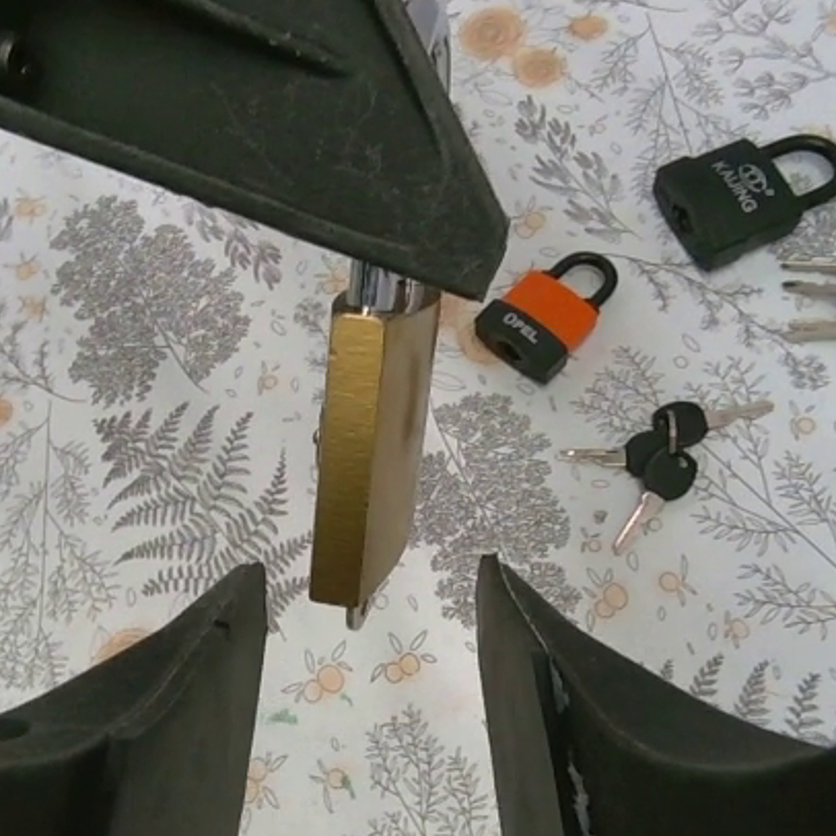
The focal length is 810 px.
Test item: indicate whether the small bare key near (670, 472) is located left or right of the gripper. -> right
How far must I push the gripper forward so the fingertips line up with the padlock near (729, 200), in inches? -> 10.4
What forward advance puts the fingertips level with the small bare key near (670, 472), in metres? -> 0.151
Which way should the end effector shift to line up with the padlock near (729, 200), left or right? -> right
